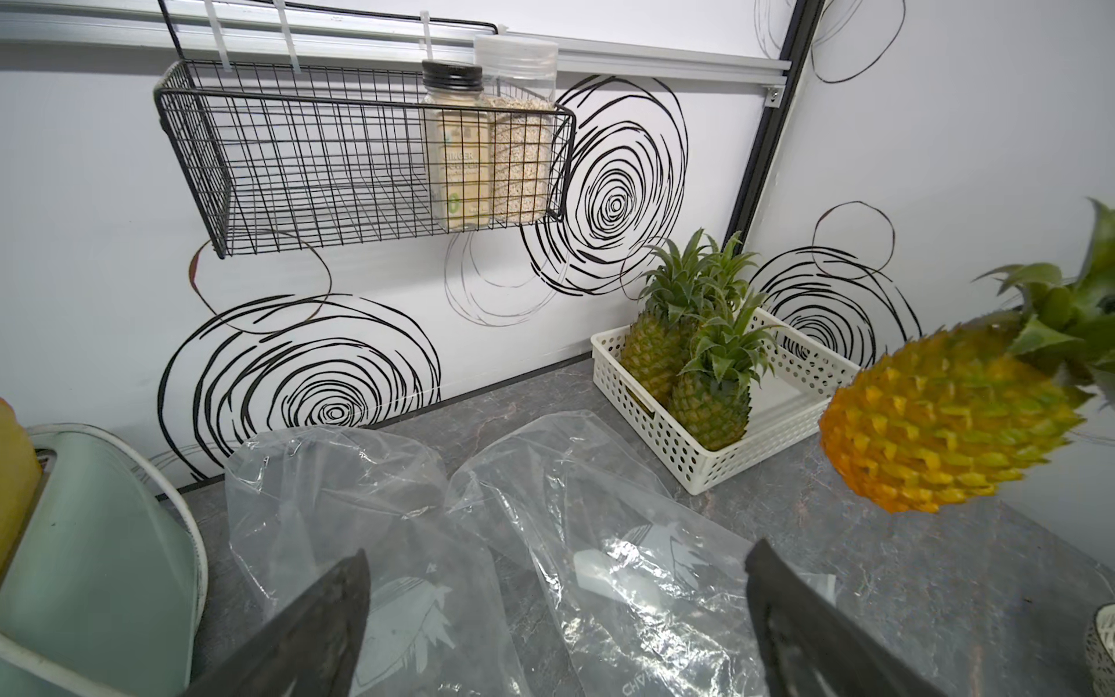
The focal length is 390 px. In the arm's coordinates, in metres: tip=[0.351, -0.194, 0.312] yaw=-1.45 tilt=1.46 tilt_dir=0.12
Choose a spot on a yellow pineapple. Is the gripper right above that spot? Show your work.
Yellow pineapple: at (941, 428)
Going straight down, the gripper lands: below the image
Gap right in the image: about 0.244 m
Gap up in the image: about 0.125 m
Image right, in the arm's axes = (cos(yaw), sin(yaw)) = (cos(-1.45), sin(-1.45)) = (0.121, -0.993)
Image up, in the arm's axes = (-sin(yaw), cos(yaw)) = (0.993, 0.121)
Move = gap right * image right + gap up * image up = 0.244 * (0.121, -0.993) + 0.125 * (0.993, 0.121) = (0.154, -0.227) m
New position = tip + move = (0.351, -0.194) + (0.154, -0.227) = (0.505, -0.421) m
Length of the move = sqrt(0.154^2 + (-0.227)^2) = 0.274 m
Lined up (within 0.02 m)? 0.274 >= 0.02, so no
